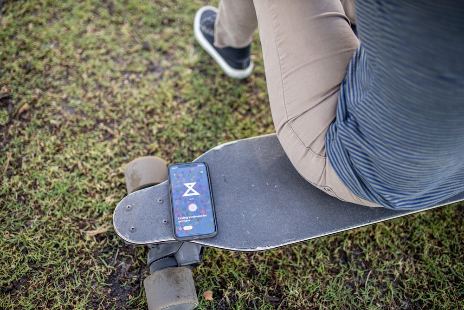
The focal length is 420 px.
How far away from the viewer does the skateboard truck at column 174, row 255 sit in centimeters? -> 79.4
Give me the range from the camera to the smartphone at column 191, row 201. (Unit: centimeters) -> 76.7
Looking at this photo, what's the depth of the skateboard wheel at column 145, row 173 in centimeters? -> 84.5
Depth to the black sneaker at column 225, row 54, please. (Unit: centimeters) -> 104.3
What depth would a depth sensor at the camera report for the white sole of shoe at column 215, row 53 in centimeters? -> 107.4
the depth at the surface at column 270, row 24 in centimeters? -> 72.7
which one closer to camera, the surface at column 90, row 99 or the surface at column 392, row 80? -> surface at column 392, row 80
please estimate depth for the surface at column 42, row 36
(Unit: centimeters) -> 105.7
